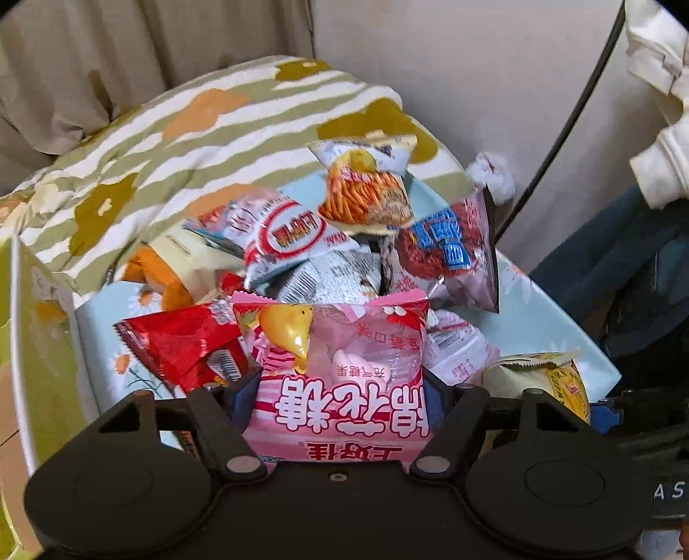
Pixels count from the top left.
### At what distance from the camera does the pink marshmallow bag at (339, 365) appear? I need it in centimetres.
12.5

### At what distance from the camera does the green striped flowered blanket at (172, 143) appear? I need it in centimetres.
70.3

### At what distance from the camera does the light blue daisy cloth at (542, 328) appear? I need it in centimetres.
23.3

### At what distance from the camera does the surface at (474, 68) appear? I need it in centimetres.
62.3

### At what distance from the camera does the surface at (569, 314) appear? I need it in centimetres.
40.6

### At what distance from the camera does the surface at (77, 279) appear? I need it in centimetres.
52.2

